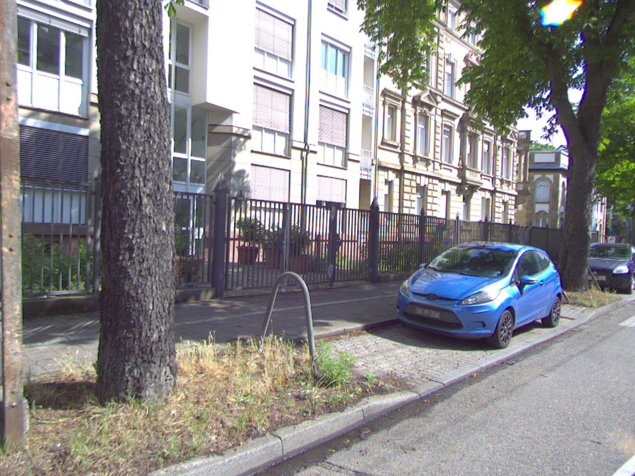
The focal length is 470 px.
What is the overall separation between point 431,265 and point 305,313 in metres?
2.26

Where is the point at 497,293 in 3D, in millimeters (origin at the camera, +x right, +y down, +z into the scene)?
(2557, 763, 6989)

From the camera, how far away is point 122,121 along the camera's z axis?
3308mm

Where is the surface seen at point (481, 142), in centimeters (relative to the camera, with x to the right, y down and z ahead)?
(1097, -621, 3276)

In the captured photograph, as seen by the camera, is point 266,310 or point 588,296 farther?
point 588,296

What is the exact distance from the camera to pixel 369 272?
517 inches

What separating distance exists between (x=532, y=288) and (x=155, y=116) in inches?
255

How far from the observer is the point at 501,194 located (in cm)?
3517

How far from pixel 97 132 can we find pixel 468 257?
1036cm

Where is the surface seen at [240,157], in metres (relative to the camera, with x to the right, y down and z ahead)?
(-2.82, -2.83, 16.89)

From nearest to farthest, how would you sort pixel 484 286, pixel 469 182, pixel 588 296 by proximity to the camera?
pixel 484 286
pixel 588 296
pixel 469 182

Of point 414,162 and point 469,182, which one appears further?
point 469,182

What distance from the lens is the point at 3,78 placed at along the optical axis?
2.57 metres

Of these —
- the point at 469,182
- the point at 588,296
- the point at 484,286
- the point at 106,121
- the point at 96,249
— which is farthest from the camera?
the point at 469,182

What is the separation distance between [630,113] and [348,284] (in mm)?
15570

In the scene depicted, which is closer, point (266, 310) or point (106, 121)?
point (106, 121)

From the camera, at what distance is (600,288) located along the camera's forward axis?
527 inches

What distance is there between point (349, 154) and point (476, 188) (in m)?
13.6

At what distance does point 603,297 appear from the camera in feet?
39.3

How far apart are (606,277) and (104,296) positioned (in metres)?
15.4

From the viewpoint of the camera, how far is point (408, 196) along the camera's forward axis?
83.7 feet

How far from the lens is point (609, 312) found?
1104cm

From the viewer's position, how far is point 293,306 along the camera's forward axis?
8522 millimetres
